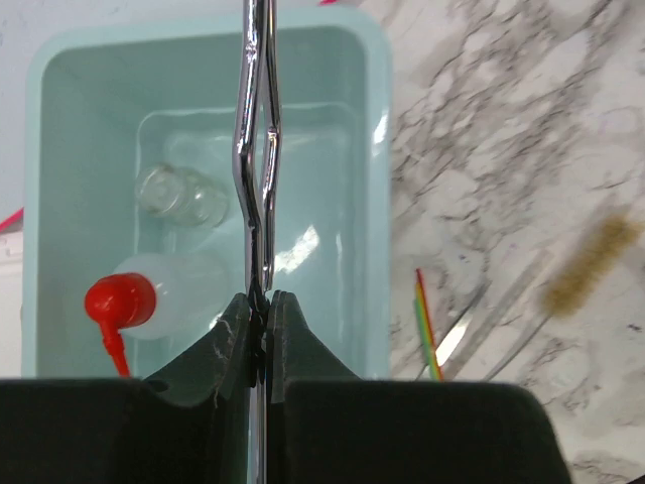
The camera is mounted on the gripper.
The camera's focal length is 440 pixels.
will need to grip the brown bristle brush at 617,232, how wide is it About 3 centimeters.
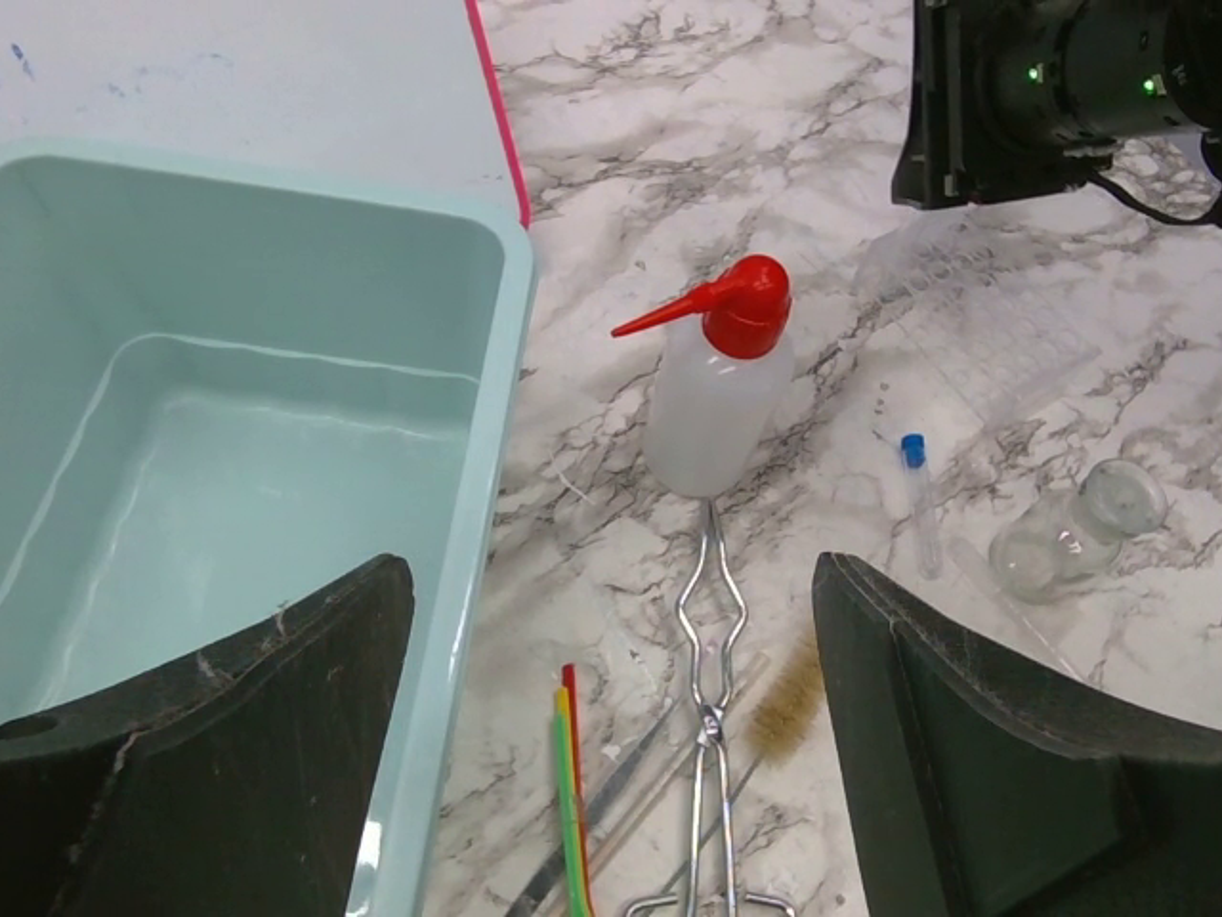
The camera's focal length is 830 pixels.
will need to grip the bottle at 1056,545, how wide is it About 4 centimeters.
